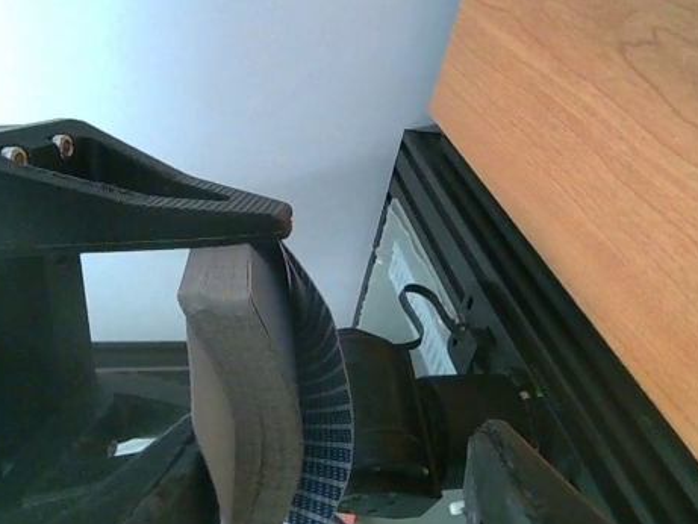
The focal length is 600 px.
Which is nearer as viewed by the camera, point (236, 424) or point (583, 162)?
point (236, 424)

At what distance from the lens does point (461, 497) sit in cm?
42.1

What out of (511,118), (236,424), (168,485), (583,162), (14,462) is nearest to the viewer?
(168,485)

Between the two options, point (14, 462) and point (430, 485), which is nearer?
point (14, 462)

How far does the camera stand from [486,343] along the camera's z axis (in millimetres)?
387

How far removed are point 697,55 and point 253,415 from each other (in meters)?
0.235

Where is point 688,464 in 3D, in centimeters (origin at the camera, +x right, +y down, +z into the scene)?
(14.2, 8.4, 25.0)

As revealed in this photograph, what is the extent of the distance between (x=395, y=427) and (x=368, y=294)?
0.363 metres

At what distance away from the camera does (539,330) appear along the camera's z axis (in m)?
0.348

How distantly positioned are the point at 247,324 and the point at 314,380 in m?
0.025

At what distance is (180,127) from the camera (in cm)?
51.7

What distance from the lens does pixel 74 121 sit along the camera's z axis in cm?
16.2

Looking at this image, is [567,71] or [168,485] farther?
[567,71]

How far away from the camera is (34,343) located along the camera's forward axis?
15.6 cm

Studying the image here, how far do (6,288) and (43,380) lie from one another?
0.031m

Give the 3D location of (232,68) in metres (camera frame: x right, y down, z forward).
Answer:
(-0.098, -0.163, 0.492)

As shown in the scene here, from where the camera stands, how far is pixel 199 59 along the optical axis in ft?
1.583

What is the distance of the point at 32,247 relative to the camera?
0.410 feet

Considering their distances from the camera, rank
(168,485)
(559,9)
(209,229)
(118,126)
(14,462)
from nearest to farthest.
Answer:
(168,485), (209,229), (14,462), (559,9), (118,126)

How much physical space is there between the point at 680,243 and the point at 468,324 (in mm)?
185

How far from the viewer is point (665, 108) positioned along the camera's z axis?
0.255 meters

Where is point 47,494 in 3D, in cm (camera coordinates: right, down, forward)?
(-7.6, 5.8, 14.9)

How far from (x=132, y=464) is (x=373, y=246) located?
56.9 centimetres
